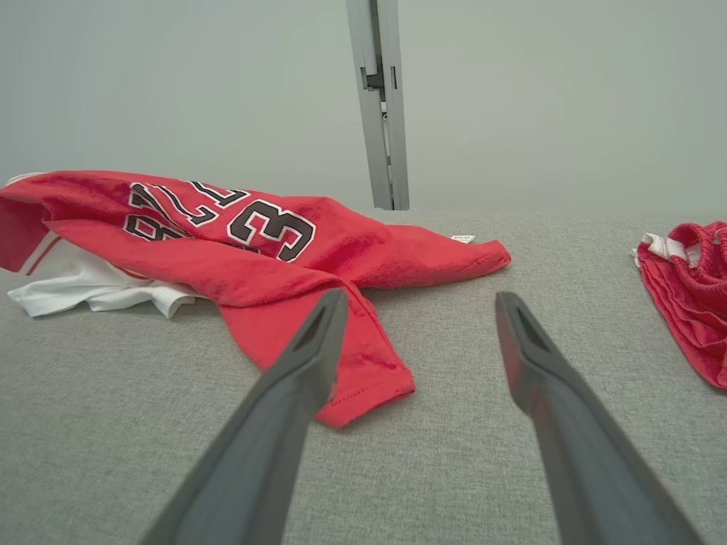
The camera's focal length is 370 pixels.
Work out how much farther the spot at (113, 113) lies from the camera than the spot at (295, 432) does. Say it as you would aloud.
seventy-three centimetres
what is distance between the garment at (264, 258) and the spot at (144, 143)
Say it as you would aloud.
seventy centimetres
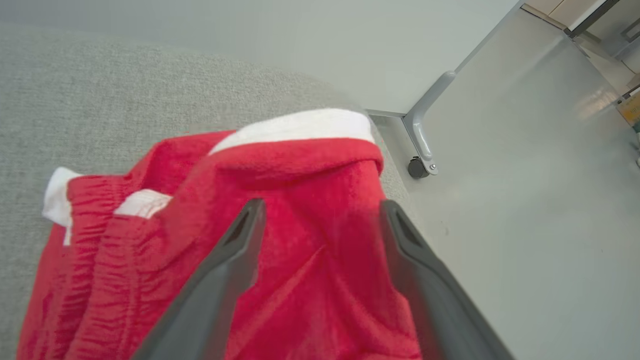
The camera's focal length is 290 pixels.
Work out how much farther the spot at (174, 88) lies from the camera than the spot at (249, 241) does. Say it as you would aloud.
twelve centimetres
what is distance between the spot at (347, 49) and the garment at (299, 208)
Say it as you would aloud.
fifty-four centimetres
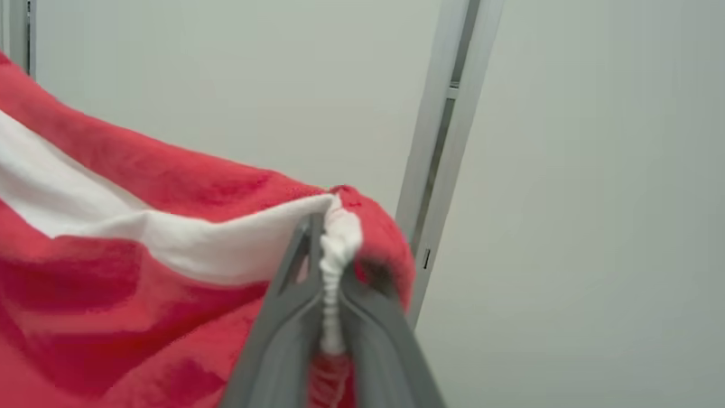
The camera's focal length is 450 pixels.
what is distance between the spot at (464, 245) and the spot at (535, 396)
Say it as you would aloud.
twenty-six centimetres
